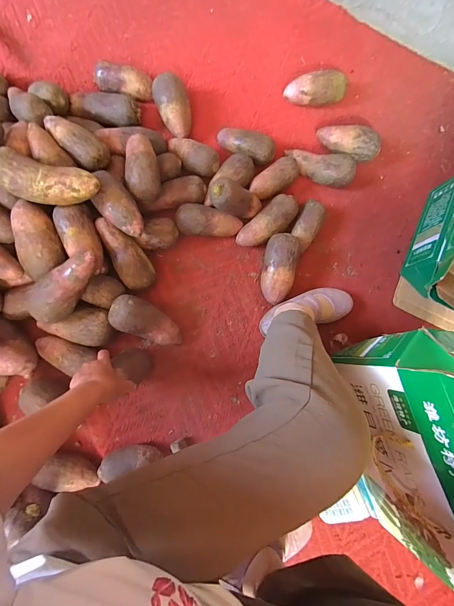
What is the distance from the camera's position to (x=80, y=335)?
0.633 metres

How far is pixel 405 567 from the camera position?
27.19 inches

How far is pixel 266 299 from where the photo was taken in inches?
28.70

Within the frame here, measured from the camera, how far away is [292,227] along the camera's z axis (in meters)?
0.751

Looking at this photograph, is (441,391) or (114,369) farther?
(114,369)

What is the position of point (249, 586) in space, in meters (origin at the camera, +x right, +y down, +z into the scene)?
(0.039, 0.494, 0.527)

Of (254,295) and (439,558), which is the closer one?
(439,558)

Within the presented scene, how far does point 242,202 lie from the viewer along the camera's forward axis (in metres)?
0.675

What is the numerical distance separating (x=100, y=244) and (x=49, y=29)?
615 millimetres

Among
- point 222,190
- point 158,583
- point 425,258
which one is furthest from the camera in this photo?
point 425,258

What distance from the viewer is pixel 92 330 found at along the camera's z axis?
62.7 centimetres

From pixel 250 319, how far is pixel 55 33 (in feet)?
2.882

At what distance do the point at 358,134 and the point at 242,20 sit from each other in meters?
0.471

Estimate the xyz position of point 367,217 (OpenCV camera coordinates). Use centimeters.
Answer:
(37.7, -22.9, 81.2)

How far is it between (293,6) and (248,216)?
63.9cm

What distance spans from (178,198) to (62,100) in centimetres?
33.0

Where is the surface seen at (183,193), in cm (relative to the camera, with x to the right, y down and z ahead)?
(-10.2, -25.8, 71.2)

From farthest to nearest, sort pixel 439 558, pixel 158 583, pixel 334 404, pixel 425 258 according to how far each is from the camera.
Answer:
pixel 425 258 > pixel 439 558 > pixel 334 404 > pixel 158 583

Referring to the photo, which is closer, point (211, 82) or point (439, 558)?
point (439, 558)

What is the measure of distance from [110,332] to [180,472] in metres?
0.395

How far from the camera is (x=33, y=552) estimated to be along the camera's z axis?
30.9cm

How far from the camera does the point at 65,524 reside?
0.318 metres

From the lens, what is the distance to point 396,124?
2.758 feet
